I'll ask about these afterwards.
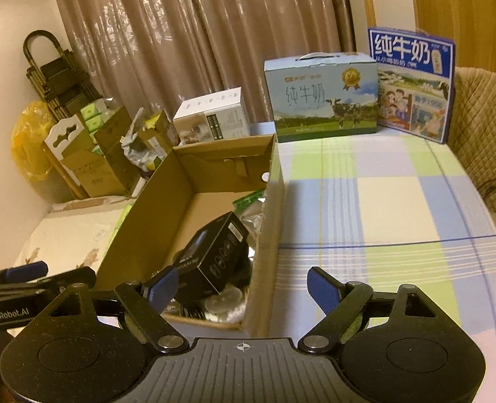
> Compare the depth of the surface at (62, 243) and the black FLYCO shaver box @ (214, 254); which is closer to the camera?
The black FLYCO shaver box @ (214, 254).
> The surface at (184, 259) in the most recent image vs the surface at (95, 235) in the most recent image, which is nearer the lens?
The surface at (184, 259) in the most recent image.
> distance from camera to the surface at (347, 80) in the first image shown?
Approximately 19.5 inches.
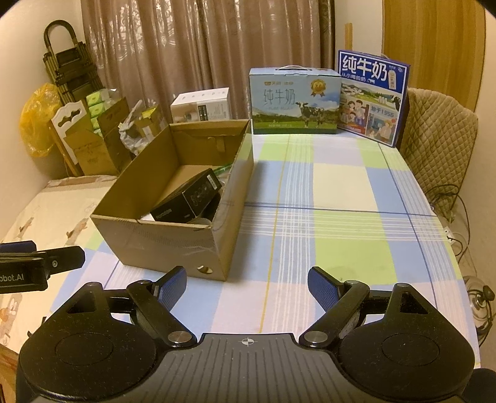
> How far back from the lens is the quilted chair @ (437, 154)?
Approximately 26.0 inches.
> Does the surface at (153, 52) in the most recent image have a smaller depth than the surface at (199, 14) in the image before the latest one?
No.
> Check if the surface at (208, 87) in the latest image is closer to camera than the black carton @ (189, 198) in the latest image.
No.
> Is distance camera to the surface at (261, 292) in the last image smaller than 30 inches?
Yes.
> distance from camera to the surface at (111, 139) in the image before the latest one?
Approximately 42.9 inches.
